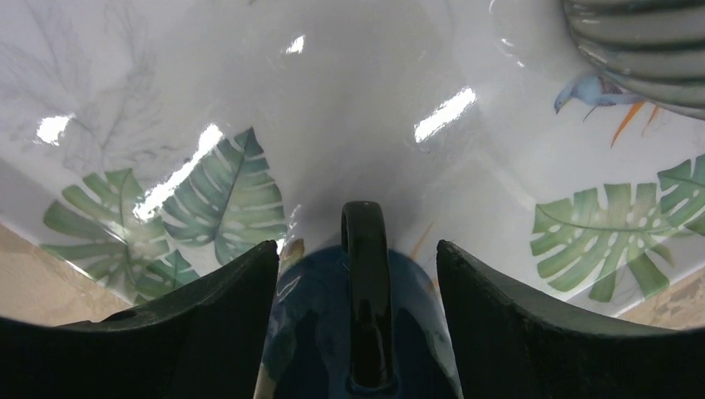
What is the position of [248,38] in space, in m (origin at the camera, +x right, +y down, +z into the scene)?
(-0.040, -0.060, 0.129)

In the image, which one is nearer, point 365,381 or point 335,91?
point 365,381

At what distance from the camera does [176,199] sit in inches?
6.13

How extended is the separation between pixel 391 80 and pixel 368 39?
17 mm

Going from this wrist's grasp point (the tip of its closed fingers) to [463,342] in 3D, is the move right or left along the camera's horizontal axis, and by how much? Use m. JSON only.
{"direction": "right", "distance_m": 0.034}

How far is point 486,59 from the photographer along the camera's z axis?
13.9 centimetres

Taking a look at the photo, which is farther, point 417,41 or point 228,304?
point 417,41

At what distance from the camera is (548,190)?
168 mm

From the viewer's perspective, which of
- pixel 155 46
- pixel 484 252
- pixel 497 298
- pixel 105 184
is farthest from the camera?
pixel 484 252

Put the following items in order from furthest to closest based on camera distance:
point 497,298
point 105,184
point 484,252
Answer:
point 484,252
point 105,184
point 497,298

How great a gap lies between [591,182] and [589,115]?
33 millimetres

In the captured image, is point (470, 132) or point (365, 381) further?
point (470, 132)

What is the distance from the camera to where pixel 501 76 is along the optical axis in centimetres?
14.2

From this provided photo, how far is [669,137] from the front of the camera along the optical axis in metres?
0.160

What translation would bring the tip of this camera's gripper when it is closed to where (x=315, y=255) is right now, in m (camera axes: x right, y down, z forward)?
(-0.019, -0.002, 0.023)

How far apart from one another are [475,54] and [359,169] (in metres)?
0.064

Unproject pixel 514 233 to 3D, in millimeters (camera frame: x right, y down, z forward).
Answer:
(76, 14, 177)

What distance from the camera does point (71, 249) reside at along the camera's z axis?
0.152m

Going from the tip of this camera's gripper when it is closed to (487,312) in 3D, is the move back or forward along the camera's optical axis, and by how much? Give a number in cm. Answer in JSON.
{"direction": "back", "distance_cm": 5.8}

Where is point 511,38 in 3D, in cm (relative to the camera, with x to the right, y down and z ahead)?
(5.8, -6.3, 13.6)

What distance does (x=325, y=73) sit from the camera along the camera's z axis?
0.137 metres

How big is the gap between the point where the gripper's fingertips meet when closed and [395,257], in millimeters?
32

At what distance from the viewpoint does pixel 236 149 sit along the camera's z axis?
148 millimetres

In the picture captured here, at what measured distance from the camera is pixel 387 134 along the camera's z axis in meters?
0.149

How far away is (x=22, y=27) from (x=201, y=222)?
91 millimetres

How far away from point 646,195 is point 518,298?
13.7 cm

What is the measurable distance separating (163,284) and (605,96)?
216 millimetres
